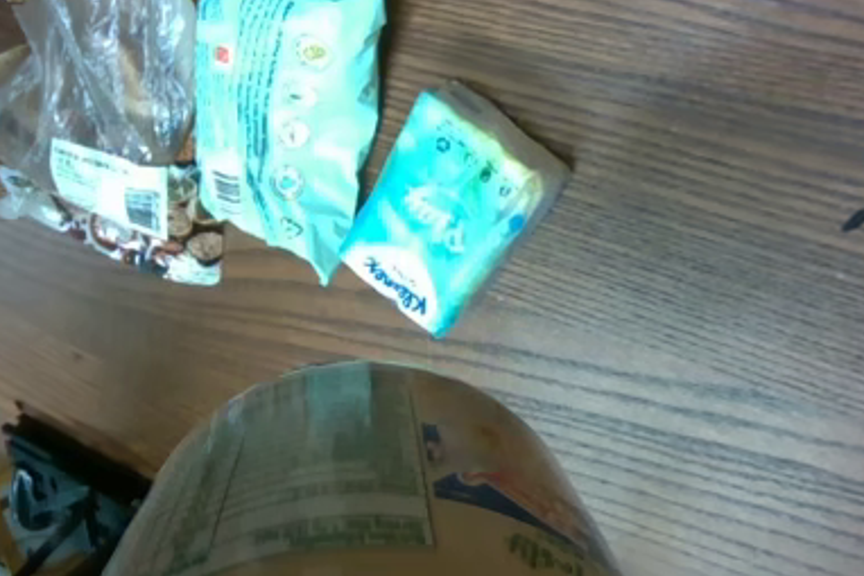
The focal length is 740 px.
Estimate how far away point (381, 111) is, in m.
0.269
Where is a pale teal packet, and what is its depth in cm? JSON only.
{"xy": [464, 193], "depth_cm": 23.8}
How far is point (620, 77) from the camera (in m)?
0.223
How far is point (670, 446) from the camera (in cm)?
27.5
